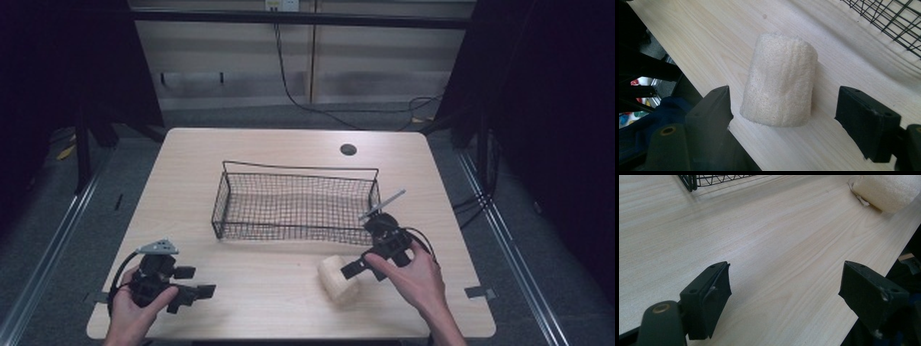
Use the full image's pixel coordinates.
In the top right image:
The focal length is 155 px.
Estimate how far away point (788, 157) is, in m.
0.181
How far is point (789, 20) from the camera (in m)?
0.184
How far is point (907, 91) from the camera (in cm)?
13.8
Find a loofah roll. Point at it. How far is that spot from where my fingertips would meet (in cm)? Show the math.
Where the fingertips would meet: at (782, 94), depth ≈ 11.2 cm
Loofah roll: at (781, 80), depth ≈ 12.6 cm
Ahead = object depth − fingertip depth = 12.6 − 11.2 = 1.4 cm
Right of the fingertips ≈ 0.0 cm
Down from the fingertips ≈ -1.1 cm
Straight-line distance = √(ahead² + right² + down²) = √(1.4² + 0.0² + (-1.1)²) = 1.8 cm
